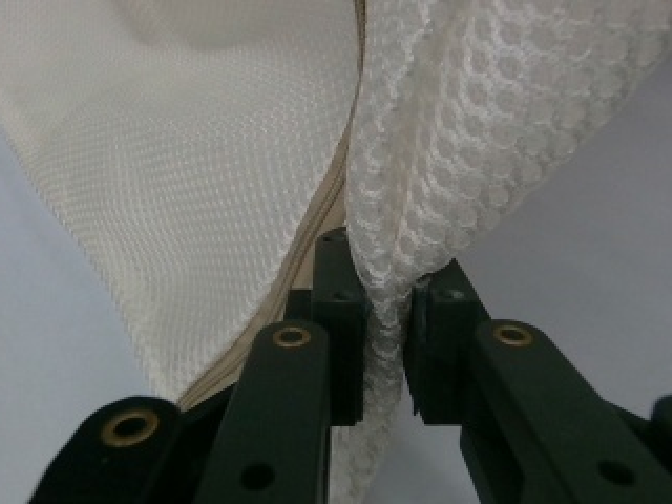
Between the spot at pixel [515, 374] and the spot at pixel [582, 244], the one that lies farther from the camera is the spot at pixel [582, 244].
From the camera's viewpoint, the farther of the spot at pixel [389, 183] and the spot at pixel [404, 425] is the spot at pixel [404, 425].
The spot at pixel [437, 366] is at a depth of 7.8 centimeters.
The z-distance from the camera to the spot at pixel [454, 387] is 7.9 centimeters.
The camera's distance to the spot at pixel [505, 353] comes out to 6.7 centimeters.
